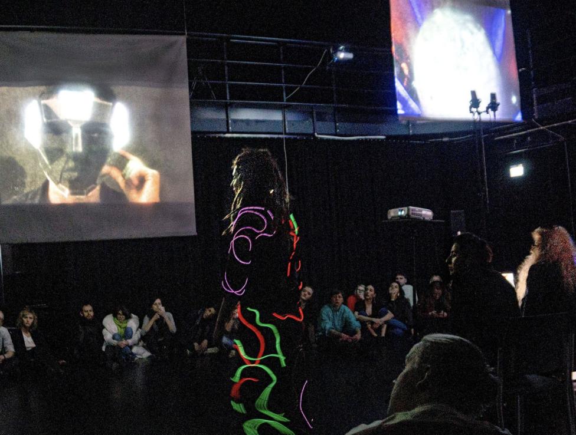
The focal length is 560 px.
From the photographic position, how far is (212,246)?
7766 mm

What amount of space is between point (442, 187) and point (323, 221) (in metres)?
2.23

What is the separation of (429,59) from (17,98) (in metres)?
4.47

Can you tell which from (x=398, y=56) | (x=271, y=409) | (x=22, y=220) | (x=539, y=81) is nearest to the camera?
(x=271, y=409)

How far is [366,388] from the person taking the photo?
4602 millimetres

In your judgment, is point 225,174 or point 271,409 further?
point 225,174

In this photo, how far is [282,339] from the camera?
2.35 m

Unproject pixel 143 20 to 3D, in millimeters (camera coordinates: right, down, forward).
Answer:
(-1594, -2165, 6129)

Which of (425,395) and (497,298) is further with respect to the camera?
(497,298)

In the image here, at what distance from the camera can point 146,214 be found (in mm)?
5113

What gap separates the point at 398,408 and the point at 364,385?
3.71 meters

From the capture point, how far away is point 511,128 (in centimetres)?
783

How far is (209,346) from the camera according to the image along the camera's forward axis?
23.9ft

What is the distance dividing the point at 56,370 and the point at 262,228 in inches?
190

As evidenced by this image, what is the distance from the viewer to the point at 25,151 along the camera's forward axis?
4684mm

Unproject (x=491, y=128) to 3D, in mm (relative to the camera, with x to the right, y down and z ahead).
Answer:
(2919, -1284, 8000)

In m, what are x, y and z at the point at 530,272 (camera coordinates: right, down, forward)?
(1.39, 0.31, 3.19)

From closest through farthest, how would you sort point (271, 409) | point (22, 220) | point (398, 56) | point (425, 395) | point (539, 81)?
point (425, 395) → point (271, 409) → point (22, 220) → point (398, 56) → point (539, 81)

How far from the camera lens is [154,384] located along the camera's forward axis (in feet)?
17.9

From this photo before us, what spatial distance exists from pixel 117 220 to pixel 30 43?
167cm

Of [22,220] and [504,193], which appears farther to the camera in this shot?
[504,193]

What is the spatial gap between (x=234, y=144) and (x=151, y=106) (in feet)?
9.27

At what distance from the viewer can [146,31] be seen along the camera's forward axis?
5.24 meters
